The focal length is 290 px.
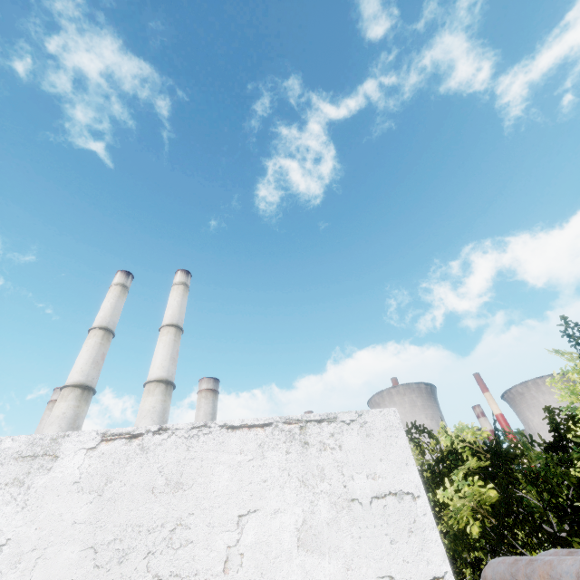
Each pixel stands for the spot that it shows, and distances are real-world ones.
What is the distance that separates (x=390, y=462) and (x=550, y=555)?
2.77 metres

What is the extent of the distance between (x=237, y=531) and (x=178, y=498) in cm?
121

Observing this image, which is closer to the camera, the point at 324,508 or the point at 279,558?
the point at 279,558

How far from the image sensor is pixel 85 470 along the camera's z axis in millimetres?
5391

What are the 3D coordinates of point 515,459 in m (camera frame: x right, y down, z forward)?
(8.25, 6.23, 10.62)

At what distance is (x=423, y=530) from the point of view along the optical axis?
5145mm

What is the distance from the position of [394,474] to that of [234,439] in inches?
128

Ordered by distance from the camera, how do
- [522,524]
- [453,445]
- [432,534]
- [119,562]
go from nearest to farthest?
[119,562], [432,534], [522,524], [453,445]

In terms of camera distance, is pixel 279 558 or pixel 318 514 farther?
pixel 318 514

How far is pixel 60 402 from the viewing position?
24234 millimetres

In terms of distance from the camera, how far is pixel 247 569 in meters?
4.65

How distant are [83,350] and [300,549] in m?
30.3

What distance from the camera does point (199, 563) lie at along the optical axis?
15.3ft

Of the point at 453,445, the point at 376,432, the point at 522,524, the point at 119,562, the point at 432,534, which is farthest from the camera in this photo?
the point at 453,445

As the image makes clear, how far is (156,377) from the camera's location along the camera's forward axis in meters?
26.3

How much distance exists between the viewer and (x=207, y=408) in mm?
71000

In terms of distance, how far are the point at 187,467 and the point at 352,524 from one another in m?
3.20

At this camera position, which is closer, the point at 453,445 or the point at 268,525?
the point at 268,525

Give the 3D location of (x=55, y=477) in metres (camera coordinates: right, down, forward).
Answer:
(-4.28, 3.42, 5.29)

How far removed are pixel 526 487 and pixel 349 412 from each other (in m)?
10.7

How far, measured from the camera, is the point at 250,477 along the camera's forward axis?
217 inches

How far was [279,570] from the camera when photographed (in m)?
4.67

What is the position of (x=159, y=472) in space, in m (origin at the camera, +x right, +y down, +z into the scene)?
(-2.45, 3.43, 5.45)
